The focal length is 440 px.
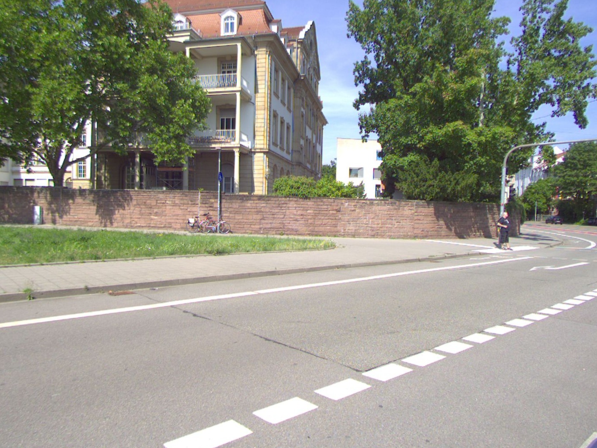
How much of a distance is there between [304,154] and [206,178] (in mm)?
16940

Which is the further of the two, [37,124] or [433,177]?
[433,177]

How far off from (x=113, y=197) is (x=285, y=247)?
1441 centimetres

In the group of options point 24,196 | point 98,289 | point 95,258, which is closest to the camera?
point 98,289

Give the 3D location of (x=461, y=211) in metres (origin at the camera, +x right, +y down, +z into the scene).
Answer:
(10.49, -0.77, 29.79)

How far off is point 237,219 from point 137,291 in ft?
54.7

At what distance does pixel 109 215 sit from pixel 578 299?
23.6m

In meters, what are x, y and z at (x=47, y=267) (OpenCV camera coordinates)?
(-5.78, 0.98, 9.72)

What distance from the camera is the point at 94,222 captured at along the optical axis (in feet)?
84.8

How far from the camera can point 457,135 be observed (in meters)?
26.9

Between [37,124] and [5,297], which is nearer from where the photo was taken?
[5,297]

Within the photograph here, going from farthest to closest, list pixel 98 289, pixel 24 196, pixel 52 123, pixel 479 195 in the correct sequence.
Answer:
pixel 479 195 > pixel 24 196 > pixel 52 123 > pixel 98 289

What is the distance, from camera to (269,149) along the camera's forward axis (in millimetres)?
37047

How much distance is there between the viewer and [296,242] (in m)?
17.7

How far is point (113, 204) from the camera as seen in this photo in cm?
2560

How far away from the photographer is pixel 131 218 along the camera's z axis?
83.4 feet

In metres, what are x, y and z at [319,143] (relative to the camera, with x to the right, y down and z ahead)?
(3.15, -12.10, 69.78)

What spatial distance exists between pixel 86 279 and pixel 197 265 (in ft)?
10.2

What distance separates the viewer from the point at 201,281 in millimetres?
9911

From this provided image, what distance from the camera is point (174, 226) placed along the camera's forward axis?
25097mm

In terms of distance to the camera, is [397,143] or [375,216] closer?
[375,216]

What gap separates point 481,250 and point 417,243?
3407 millimetres

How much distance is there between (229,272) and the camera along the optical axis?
34.7 feet
